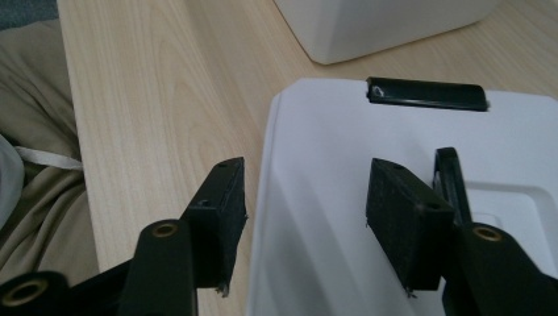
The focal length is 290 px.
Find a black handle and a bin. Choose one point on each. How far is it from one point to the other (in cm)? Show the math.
Black handle: at (427, 92), depth ≈ 16.3 cm
Bin: at (383, 26), depth ≈ 18.9 cm
Offset across the image ≈ 5.2 cm
Depth offset = 18.9 - 16.3 = 2.6 cm
Distance = √(offset across the image² + depth offset²) = √(5.2² + 2.6²) = 5.8 cm
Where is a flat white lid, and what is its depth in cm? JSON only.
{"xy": [329, 132], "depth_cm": 15.4}
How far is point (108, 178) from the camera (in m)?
0.169
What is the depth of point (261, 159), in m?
0.177
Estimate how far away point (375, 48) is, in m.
0.207
